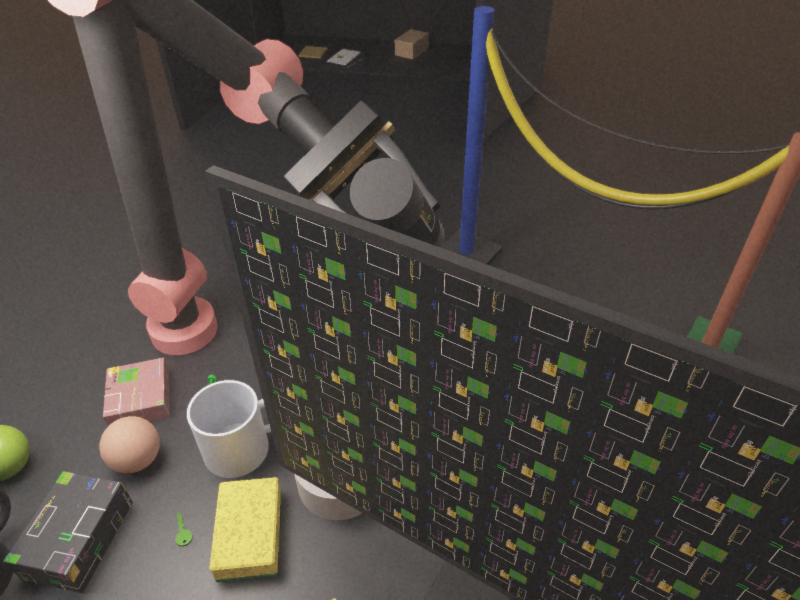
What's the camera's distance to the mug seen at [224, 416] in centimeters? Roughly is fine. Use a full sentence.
Looking through the camera, the mug seen at [224, 416] is about 82 centimeters away.
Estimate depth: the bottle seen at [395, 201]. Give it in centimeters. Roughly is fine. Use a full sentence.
The bottle seen at [395, 201] has a depth from the camera of 58 centimeters.
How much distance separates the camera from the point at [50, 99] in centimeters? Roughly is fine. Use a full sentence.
The distance between the lens and the point at [50, 99] is 153 centimeters.
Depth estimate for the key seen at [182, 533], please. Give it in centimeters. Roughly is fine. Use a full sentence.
From the lens, the key seen at [182, 533] is about 73 centimeters away.
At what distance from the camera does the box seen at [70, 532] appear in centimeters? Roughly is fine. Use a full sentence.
The camera is separated from the box seen at [70, 532] by 69 centimeters.
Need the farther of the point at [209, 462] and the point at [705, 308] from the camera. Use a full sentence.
Ranking the point at [209, 462] and the point at [705, 308] by depth, the farther comes out as the point at [705, 308].
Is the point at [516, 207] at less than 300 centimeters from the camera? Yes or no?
Yes.
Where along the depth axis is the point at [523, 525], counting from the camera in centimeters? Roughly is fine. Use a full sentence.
The camera sees the point at [523, 525] at a depth of 47 centimeters.
